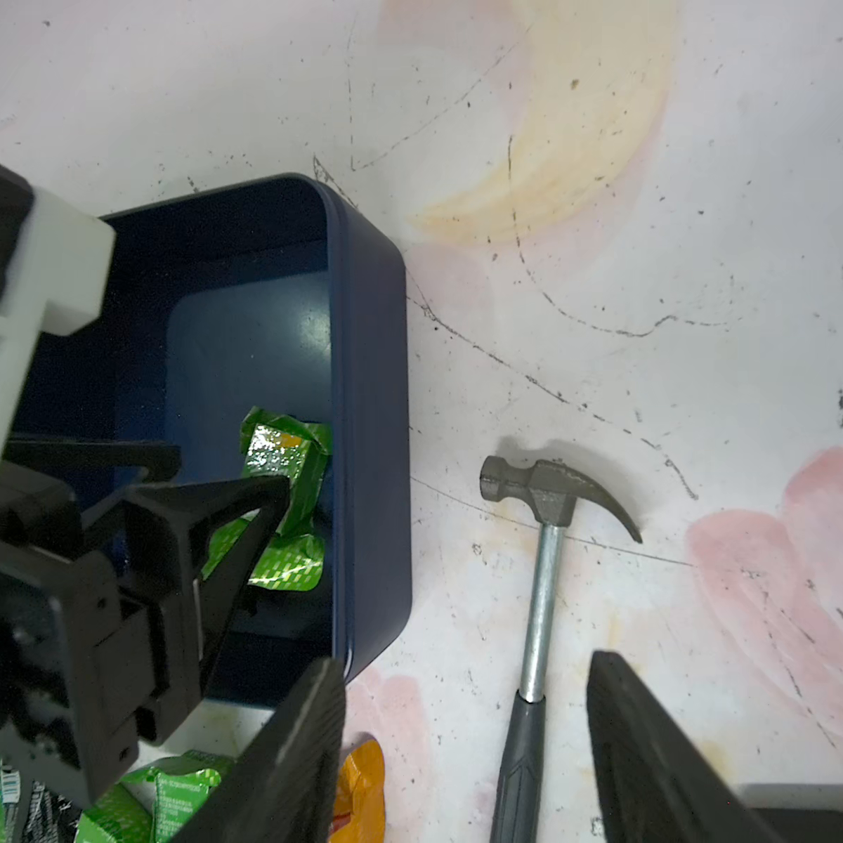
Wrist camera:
How far ahead of the fingertips is the hammer, measured along the gripper's pointing direction in centimeters?
=> 9.4 centimeters
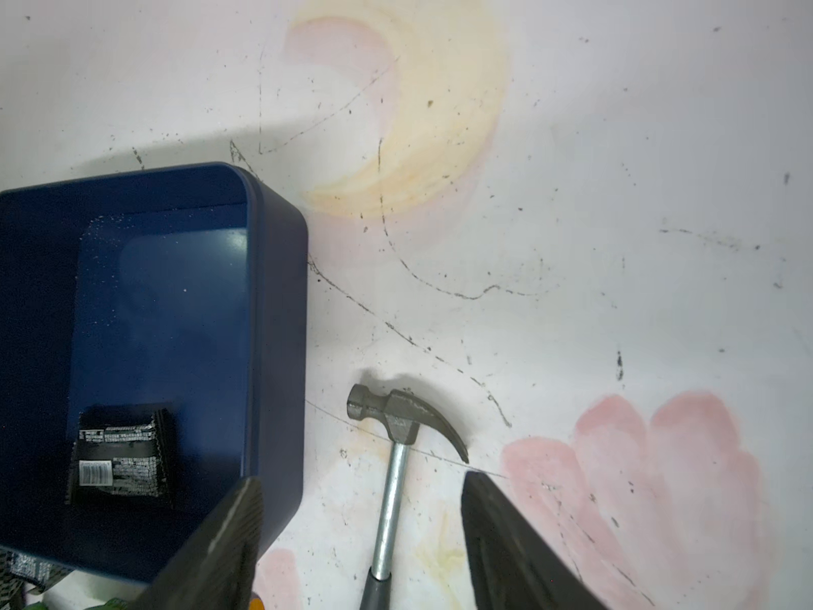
How far ahead of the fingertips is the black packet seen at <121, 471>, measured along the gripper's pointing direction in centimeters?
=> 8.1 centimeters
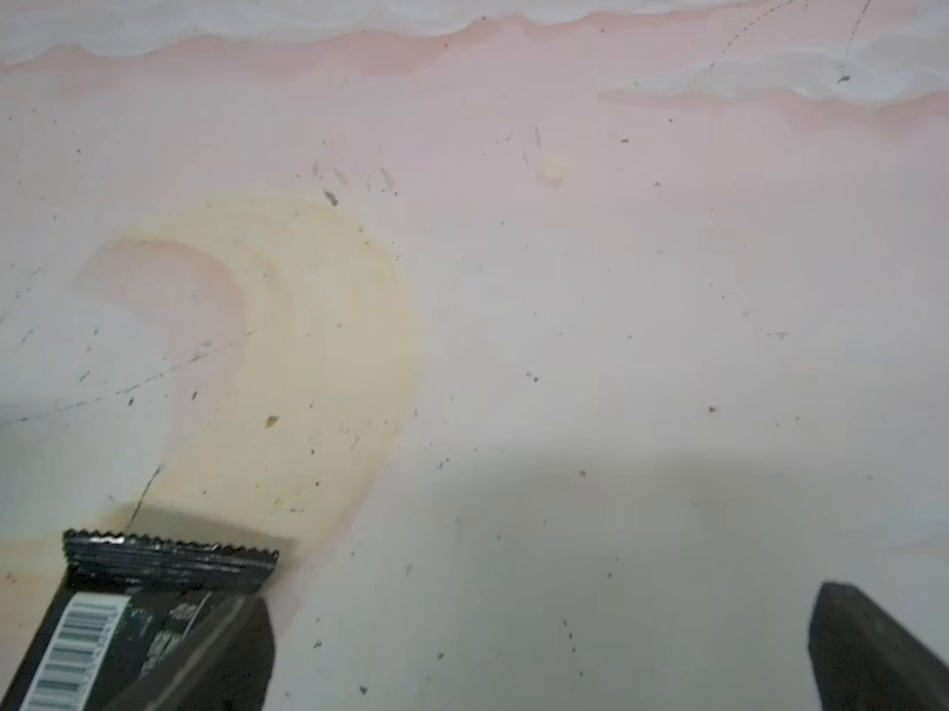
How far ahead of the fingertips is the black packet, measured along the gripper's pointing direction in centimeters?
=> 3.4 centimeters
